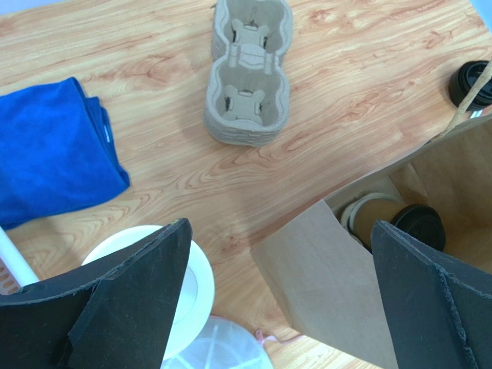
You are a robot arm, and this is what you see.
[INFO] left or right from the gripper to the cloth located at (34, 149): Left
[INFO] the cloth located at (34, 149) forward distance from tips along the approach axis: 20.7 cm
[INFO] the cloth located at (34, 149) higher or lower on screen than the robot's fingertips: Higher
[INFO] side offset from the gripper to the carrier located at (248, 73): Left 4.7 cm
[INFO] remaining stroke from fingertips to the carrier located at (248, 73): 31.7 cm
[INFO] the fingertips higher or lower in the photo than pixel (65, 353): Higher
